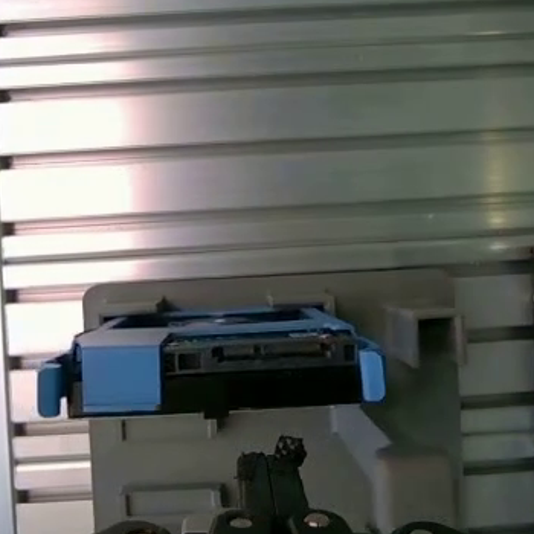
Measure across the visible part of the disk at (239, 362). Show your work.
Real size ≈ 11.1 cm
Edges: (42, 367), (385, 359)
Apparent size = √((385 − 42)² + (367 − 359)²) = 343 px
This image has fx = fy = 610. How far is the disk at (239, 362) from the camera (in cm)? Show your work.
Depth = focal length × real size ÷ apparent size = 610 × 11.1 ÷ 343 = 19.7 cm
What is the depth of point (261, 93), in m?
0.360
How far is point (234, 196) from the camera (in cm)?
35.9
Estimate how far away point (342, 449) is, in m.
0.352
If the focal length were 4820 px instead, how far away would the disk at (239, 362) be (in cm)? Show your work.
Depth = focal length × real size ÷ apparent size = 4820 × 11.1 ÷ 343 = 156.0 cm
